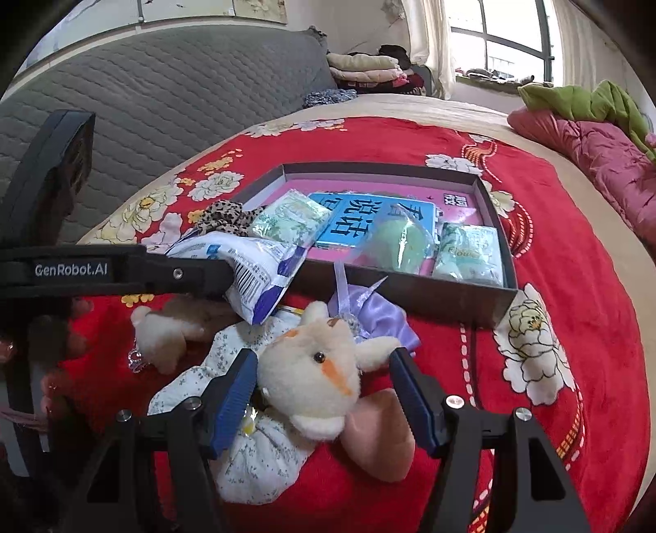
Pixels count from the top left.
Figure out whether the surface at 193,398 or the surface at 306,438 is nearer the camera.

the surface at 193,398

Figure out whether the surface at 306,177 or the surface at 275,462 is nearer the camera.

the surface at 275,462

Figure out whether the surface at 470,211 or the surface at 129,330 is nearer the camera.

the surface at 129,330

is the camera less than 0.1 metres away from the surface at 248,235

no

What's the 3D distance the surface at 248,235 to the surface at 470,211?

0.251 metres

